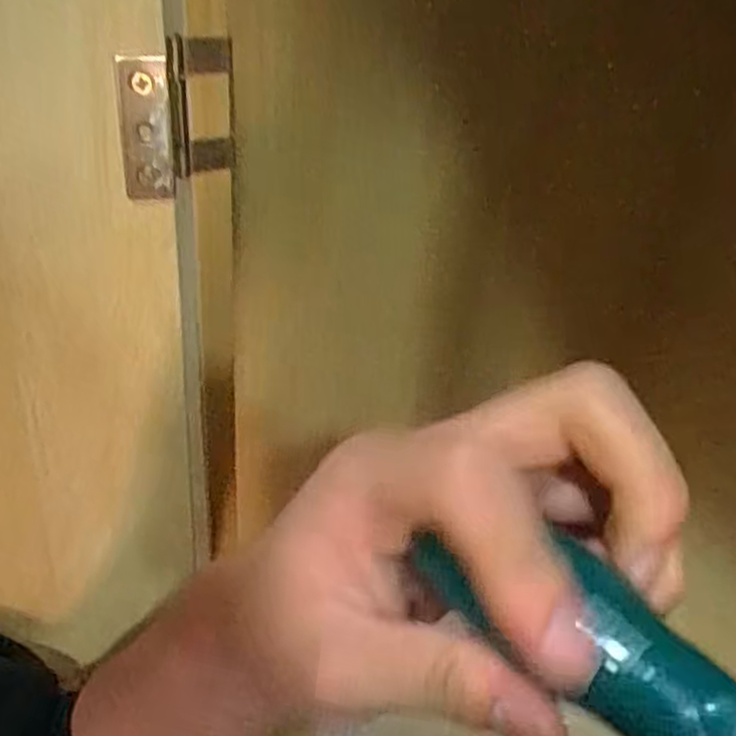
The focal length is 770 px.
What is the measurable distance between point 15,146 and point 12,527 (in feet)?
0.573

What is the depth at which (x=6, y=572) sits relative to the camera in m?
0.355

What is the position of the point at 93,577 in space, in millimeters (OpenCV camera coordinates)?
(-134, 102, 375)

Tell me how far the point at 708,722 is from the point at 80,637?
0.334 m

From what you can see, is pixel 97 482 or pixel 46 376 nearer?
pixel 46 376

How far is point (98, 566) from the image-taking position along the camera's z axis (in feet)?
1.224

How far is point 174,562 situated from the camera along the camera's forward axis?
39.3cm

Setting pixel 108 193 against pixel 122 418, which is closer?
pixel 108 193

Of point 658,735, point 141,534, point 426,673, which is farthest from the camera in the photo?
point 141,534

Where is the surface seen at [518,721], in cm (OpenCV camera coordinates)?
(3.0, 7.2, 15.5)

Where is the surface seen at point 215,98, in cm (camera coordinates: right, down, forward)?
(-5.9, -10.5, 29.9)

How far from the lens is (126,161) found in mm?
274

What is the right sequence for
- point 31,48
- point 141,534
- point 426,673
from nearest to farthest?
point 426,673, point 31,48, point 141,534

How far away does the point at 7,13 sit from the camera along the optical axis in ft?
0.783

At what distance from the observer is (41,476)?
33.8cm

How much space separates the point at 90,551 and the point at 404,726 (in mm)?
589

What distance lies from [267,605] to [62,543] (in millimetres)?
208

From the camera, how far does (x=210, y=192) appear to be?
318mm

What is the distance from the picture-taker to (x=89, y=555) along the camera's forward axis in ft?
1.208

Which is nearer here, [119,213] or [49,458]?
[119,213]

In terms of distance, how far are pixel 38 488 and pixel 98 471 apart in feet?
0.085

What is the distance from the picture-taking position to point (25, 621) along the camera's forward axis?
0.373 m

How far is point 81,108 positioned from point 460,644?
8.24 inches
